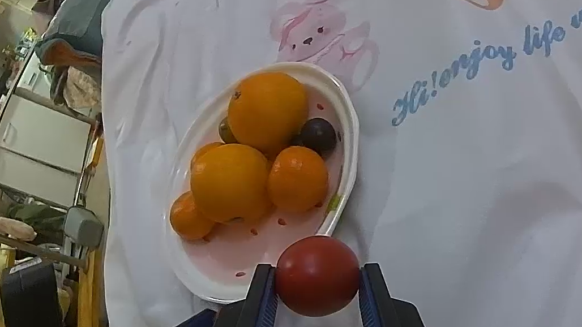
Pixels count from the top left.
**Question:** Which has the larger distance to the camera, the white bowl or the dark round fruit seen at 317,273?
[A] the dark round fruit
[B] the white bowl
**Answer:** [B] the white bowl

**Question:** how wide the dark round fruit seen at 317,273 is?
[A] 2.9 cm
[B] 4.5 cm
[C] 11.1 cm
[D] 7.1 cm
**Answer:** [A] 2.9 cm

